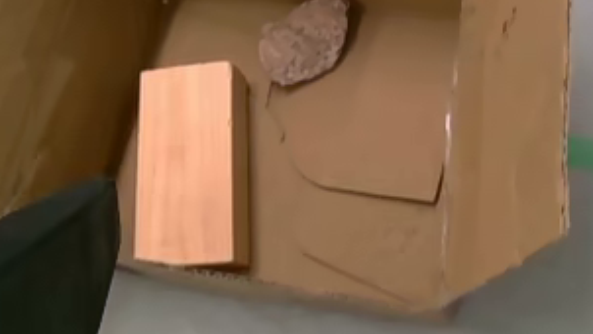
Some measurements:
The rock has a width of 60 mm.
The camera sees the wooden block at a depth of 453 mm.
